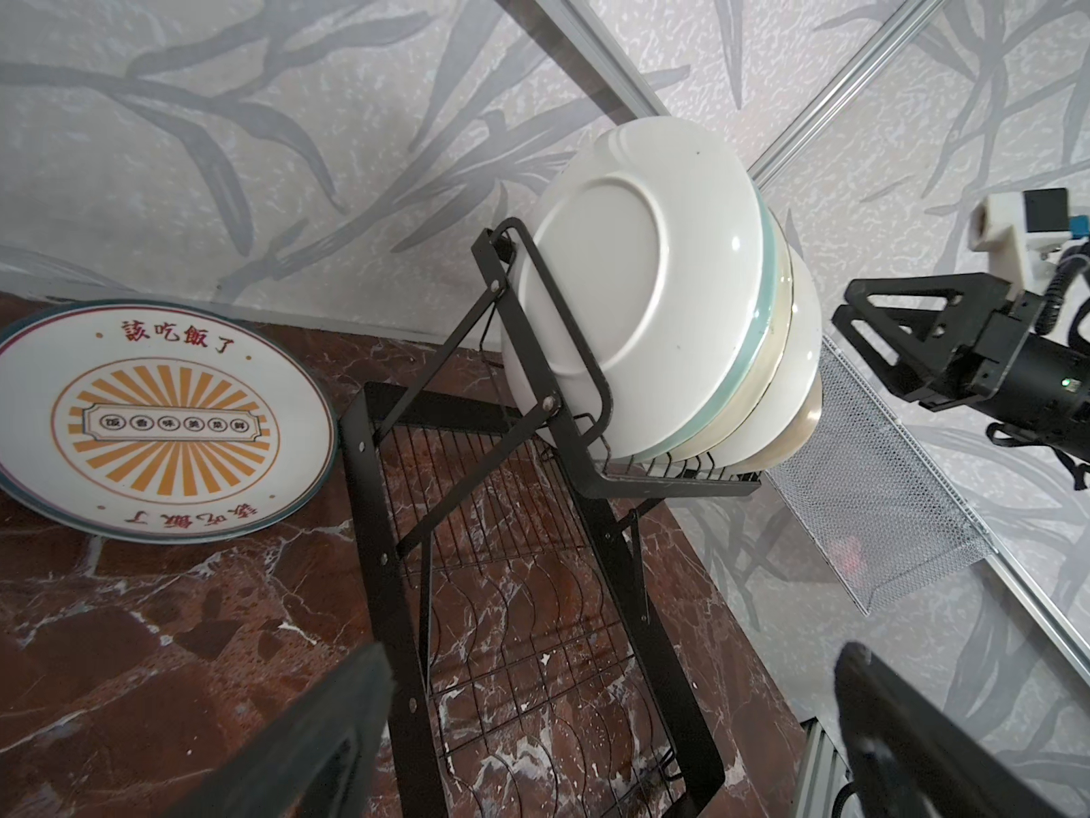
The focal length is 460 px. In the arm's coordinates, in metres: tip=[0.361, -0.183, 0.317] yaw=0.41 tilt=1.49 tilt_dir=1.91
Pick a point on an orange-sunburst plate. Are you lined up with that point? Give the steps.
Orange-sunburst plate: at (149, 421)
Spot straight below the gripper: below the image
Error right in the image ≈ -0.185 m
Error up in the image ≈ 0.227 m
Image right, in the arm's axes = (cos(yaw), sin(yaw)) = (cos(0.41), sin(0.41)) = (0.917, 0.399)
Image up, in the arm's axes = (-sin(yaw), cos(yaw)) = (-0.399, 0.917)
Move = error right * image right + error up * image up = -0.185 * (0.917, 0.399) + 0.227 * (-0.399, 0.917) = (-0.260, 0.134) m
Target = tip + move = (0.361, -0.183) + (-0.260, 0.134) = (0.101, -0.049) m
Distance to move = sqrt((-0.260)^2 + 0.134^2) = 0.292 m
Lined up (within 0.02 m)? 0.292 >= 0.02, so no
